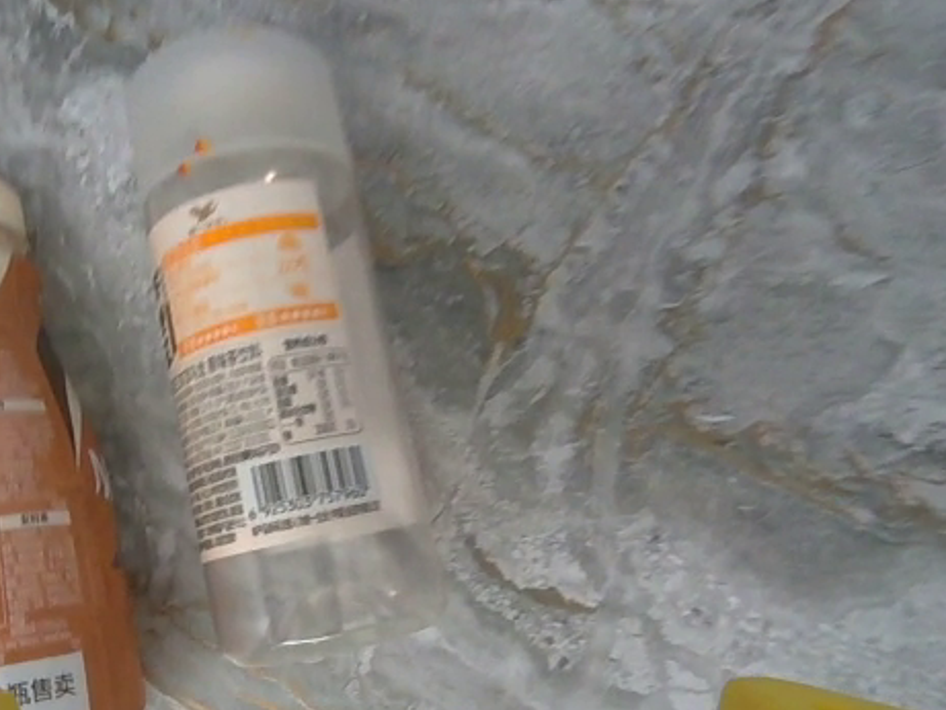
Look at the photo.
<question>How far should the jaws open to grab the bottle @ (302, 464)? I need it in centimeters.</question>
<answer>about 5.1 centimeters</answer>
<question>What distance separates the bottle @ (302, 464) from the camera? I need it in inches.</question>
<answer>about 6.9 inches</answer>
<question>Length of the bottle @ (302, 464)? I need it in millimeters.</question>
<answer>about 152 millimeters</answer>
